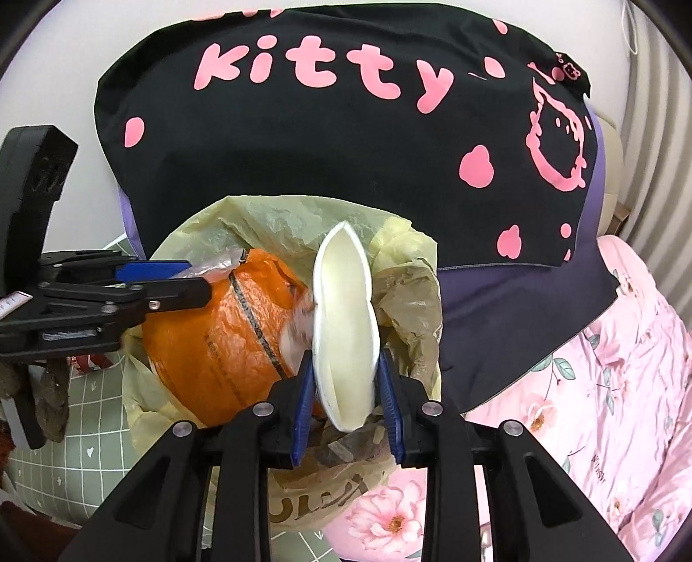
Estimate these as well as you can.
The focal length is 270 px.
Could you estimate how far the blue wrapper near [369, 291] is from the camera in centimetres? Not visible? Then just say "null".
null
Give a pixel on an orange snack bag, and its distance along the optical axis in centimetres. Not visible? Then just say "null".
[215, 338], 15.6 centimetres
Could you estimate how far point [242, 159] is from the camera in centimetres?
22.2 centimetres
